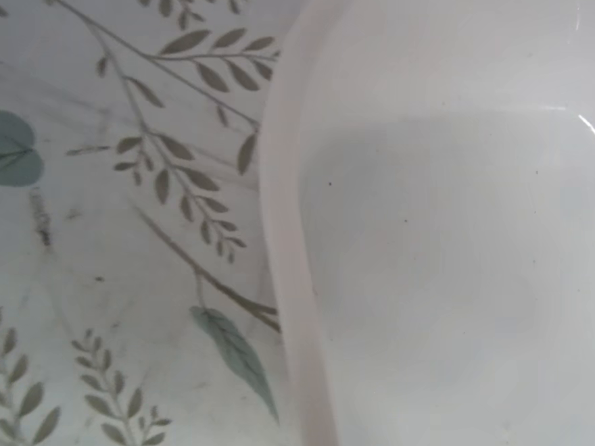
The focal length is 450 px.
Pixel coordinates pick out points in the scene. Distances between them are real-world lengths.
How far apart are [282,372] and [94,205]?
0.065 metres

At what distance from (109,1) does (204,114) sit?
0.035m

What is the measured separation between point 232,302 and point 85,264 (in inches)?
1.48

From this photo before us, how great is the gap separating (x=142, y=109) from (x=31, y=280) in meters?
0.050

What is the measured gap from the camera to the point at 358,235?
145 mm

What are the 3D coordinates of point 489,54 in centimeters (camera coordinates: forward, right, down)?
(14.4, 6.1, -5.0)

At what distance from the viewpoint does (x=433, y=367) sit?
14.1 centimetres

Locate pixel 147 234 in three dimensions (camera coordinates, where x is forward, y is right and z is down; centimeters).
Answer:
(13.3, -3.9, 0.4)

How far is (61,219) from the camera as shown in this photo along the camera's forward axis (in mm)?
130

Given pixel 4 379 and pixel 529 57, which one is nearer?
pixel 4 379

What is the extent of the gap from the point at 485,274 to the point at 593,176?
0.059 m

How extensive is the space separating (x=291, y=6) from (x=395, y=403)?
118mm

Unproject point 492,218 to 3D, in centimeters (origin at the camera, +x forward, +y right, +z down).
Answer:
(15.3, 6.9, -0.2)

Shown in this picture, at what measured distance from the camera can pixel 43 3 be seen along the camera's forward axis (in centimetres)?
13.7

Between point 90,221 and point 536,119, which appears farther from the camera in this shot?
point 536,119

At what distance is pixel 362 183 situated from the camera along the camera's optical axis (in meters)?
0.148

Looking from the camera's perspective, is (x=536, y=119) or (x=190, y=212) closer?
(x=190, y=212)

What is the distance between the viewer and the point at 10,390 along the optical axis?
0.123 meters

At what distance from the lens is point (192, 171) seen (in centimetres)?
13.7

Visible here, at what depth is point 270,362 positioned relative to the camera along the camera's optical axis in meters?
0.132

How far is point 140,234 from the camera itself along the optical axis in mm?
132
